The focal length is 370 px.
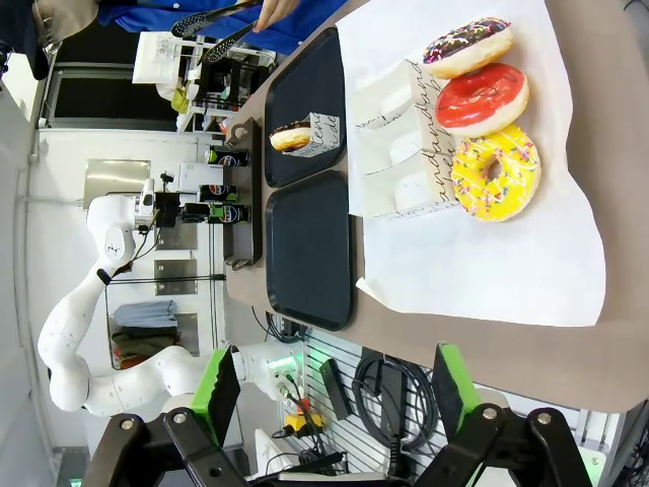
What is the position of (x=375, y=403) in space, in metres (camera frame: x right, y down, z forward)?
(0.109, 0.328, 0.742)

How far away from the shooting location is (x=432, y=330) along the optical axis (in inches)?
16.66

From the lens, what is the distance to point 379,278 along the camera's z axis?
461 mm

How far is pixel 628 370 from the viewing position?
8.55 inches

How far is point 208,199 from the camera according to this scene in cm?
100.7

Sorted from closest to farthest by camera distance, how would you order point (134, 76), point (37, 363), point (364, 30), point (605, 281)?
point (605, 281)
point (364, 30)
point (134, 76)
point (37, 363)

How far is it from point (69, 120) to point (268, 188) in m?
3.662

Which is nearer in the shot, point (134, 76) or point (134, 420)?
point (134, 420)

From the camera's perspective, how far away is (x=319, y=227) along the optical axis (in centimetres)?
64.5

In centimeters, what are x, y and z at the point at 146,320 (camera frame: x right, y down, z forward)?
(-193.1, 74.7, 360.6)

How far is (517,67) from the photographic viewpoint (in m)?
0.288

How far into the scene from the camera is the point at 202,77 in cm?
290.5

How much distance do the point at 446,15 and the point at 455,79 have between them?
0.400 ft

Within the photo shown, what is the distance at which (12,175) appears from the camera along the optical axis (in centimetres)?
254.2

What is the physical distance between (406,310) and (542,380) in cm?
17.0

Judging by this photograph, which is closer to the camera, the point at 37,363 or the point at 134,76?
the point at 134,76

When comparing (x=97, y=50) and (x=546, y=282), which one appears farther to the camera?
(x=97, y=50)

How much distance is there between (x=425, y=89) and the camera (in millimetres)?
364

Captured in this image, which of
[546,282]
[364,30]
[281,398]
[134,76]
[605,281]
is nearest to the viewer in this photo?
[605,281]

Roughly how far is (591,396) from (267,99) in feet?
2.795

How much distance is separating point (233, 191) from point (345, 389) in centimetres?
62.9

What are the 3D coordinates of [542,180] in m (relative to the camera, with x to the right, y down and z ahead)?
(0.191, -0.062, 0.281)

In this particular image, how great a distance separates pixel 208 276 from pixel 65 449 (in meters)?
2.749
